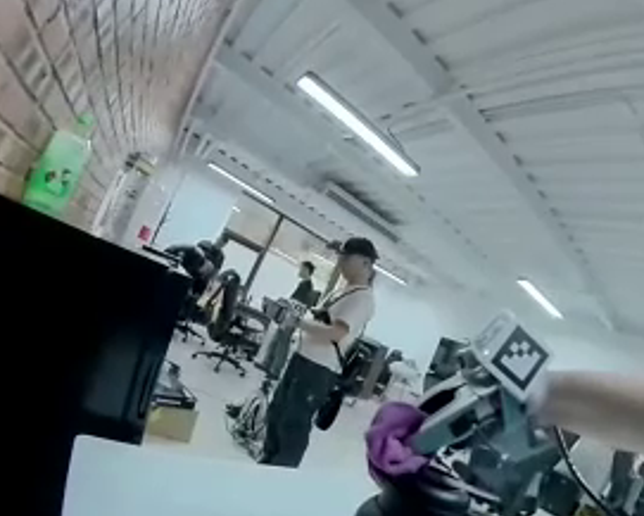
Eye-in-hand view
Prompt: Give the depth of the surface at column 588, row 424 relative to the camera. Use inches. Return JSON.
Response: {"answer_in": 10.3}

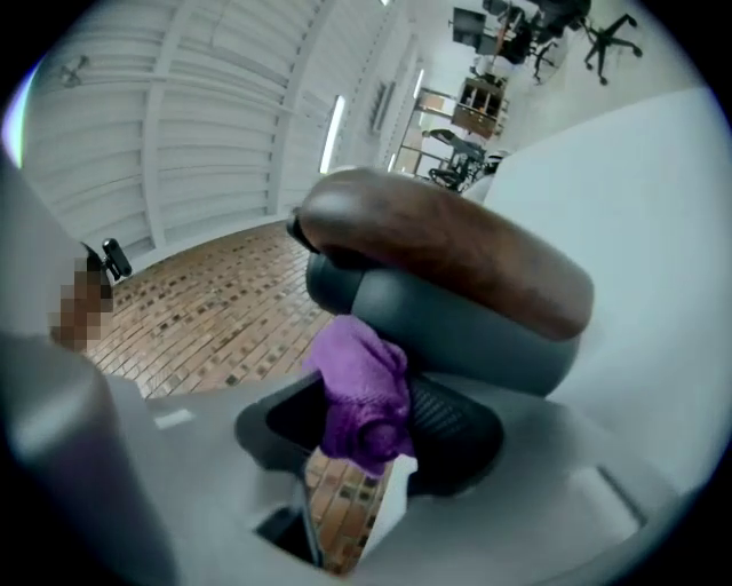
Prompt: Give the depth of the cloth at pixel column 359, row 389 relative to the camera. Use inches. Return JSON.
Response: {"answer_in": 2.7}

